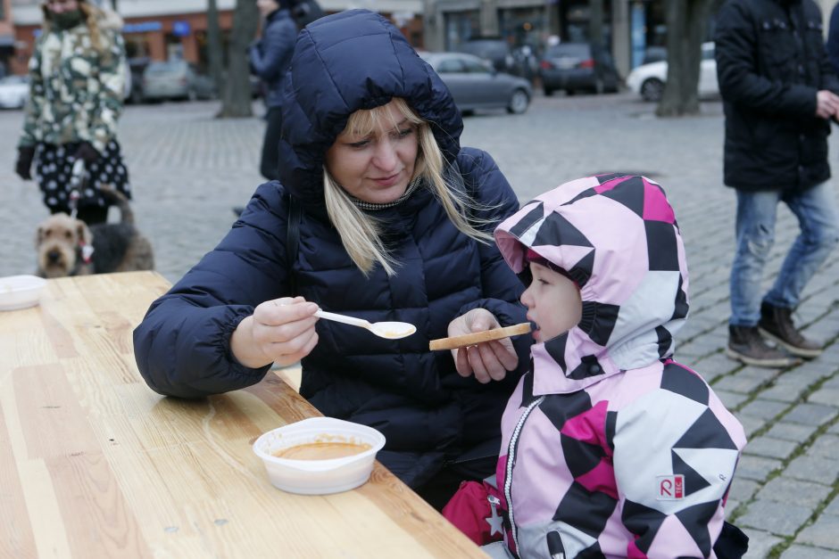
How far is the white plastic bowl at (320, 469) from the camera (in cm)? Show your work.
Endpoints: (252, 446), (384, 446)
True span ≈ 20.7 cm
Span in the image = 384 − 252 = 132 px
Focal length ≈ 970 px
Distance = focal length × true span / span in the image = 970 × 20.7 / 132 = 152.1 cm
